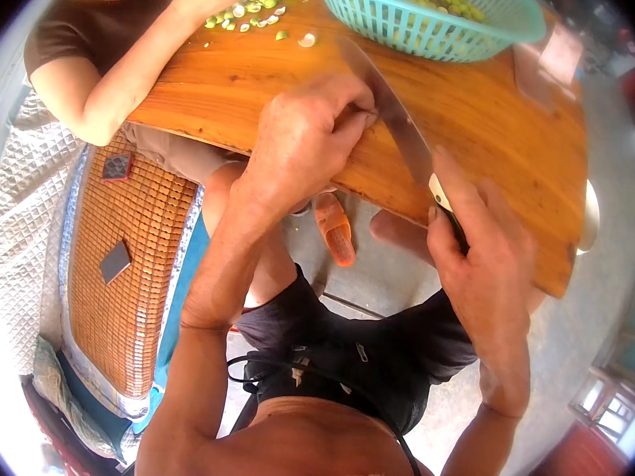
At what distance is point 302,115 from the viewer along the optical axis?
14.8cm

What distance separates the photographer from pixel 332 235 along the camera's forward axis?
2.788 ft

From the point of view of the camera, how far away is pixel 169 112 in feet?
0.820

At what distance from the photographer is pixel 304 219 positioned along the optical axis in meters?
0.881

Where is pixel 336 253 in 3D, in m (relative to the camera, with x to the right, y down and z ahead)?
(0.064, 0.054, 0.850)

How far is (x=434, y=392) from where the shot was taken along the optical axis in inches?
33.02

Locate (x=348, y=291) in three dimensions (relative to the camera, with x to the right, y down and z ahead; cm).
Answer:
(11.3, 19.4, 87.8)

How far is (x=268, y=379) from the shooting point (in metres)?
0.391

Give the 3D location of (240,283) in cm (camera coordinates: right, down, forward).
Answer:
(-8.4, 4.9, 25.7)

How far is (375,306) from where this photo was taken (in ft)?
2.805

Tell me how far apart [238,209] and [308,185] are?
0.204 ft

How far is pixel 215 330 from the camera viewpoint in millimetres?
271

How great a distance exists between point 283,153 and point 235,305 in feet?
0.640

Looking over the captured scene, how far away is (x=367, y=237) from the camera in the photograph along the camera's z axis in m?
0.859
